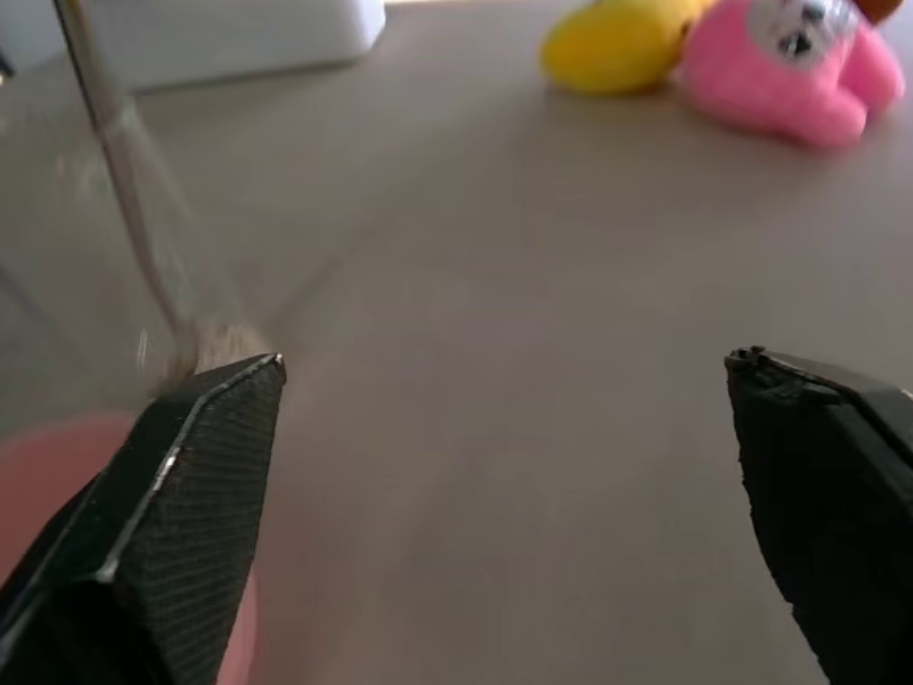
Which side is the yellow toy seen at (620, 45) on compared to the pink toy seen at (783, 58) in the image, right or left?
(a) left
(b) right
a
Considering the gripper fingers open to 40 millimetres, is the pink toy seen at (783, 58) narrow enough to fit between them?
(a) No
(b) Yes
a
